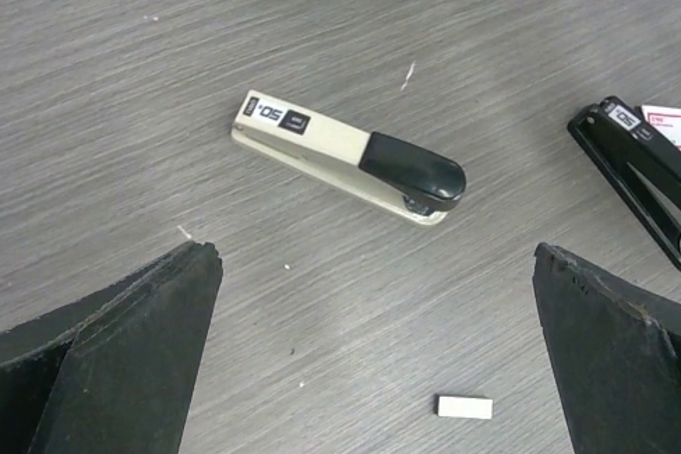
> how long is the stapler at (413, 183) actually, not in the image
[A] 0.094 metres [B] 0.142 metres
B
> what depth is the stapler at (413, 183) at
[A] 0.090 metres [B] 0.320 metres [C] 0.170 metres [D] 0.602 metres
B
